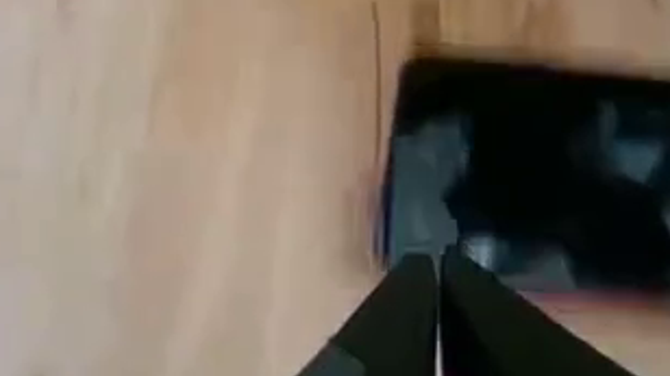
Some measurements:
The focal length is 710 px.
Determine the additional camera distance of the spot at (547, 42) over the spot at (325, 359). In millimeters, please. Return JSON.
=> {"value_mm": 148}
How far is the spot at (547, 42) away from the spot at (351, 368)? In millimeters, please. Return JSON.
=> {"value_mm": 176}
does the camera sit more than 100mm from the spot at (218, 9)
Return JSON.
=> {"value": true}
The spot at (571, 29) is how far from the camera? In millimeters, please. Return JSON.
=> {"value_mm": 220}
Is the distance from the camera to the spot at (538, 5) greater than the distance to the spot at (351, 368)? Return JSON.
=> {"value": true}
